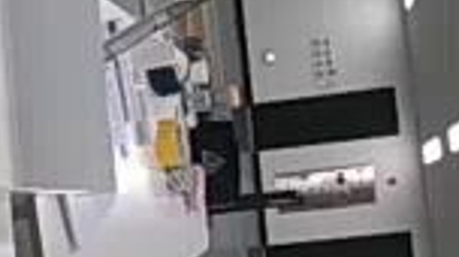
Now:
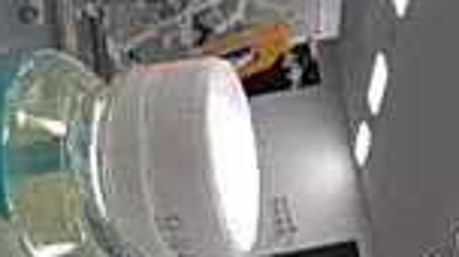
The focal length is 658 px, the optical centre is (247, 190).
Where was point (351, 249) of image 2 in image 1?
[388, 95]
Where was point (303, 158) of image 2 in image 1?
out of view
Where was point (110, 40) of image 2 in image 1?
out of view
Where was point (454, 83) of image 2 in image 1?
out of view
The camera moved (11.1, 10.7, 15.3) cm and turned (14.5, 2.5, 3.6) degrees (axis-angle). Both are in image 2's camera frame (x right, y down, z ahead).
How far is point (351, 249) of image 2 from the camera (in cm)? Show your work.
Same point in image 1: (388, 95)
Lens distortion: small
Corrected for the turn = (388, 95) rotated by (-14.5, -2.5, -3.6) degrees = (356, 255)
Disparity in y = 255 - 249 = 6 px, too small to triangulate
Depth by eye ≈ 837.5 cm
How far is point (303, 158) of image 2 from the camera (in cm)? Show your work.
Same point in image 1: out of view, so can't triangulate
Depth by eye ≈ 846.4 cm
